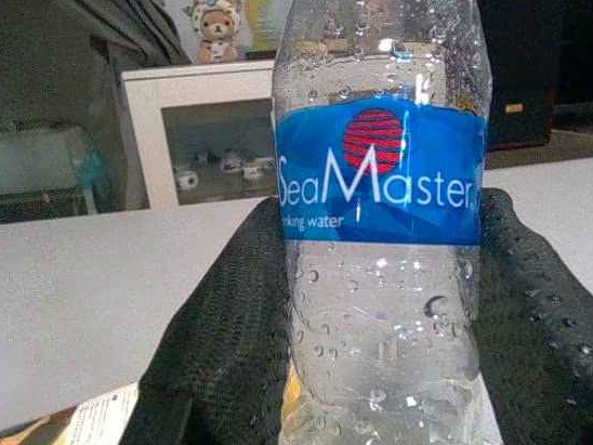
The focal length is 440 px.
The longest side of the blue label seen at (382, 169) is approximately 4.1 centimetres.
The range from the camera to the blue label seen at (382, 169) is 7.7 centimetres.
The blue label seen at (382, 169) is roughly 2.6 centimetres across.
In this image, the depth of the bottle seen at (382, 77) is roughly 8.2 centimetres.
The bottle seen at (382, 77) and the blue label seen at (382, 169) sit about 1.8 centimetres from each other.
